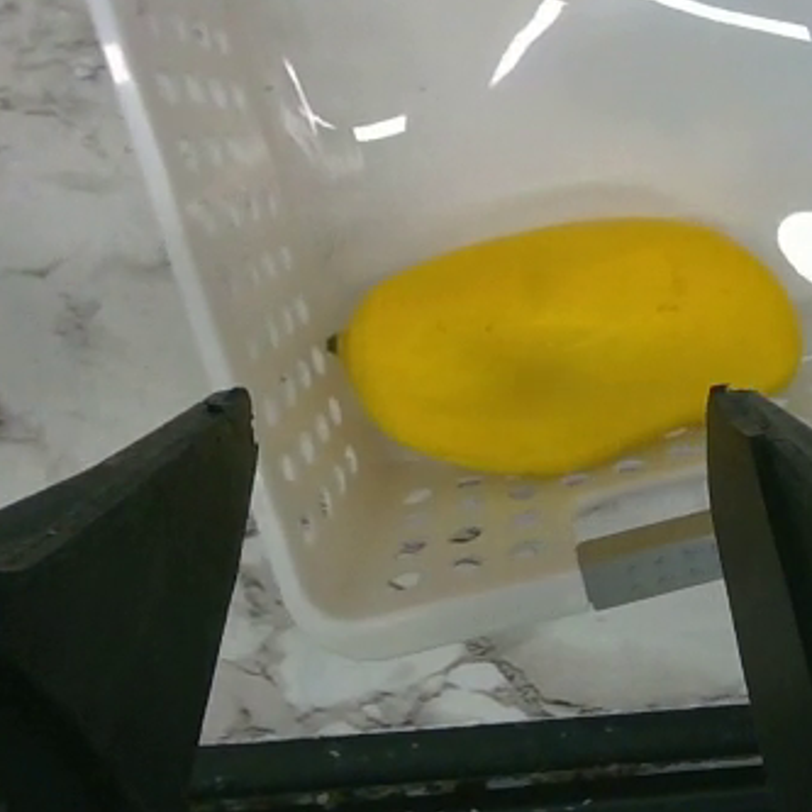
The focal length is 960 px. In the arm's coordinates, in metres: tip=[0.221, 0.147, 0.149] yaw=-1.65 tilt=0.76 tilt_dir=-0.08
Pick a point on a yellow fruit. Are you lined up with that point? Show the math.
Yellow fruit: at (540, 352)
Going straight down, the gripper lands at: (503, 332)
Offset right in the image ≈ 0.008 m
Offset up in the image ≈ -0.005 m
Image right, in the arm's axes = (cos(yaw), sin(yaw)) = (cos(-1.65), sin(-1.65)) = (-0.079, -0.997)
Image up, in the arm's axes = (-sin(yaw), cos(yaw)) = (0.997, -0.079)
Move = offset right × image right + offset up × image up = 0.008 × (-0.079, -0.997) + (-0.005) × (0.997, -0.079) = (-0.006, -0.008) m
Target = tip + move = (0.221, 0.147) + (-0.006, -0.008) = (0.215, 0.139) m
Distance to move = √((-0.006)² + (-0.008)²) = 0.010 m
Lined up (within 0.02 m)? 0.010 < 0.02, so yes
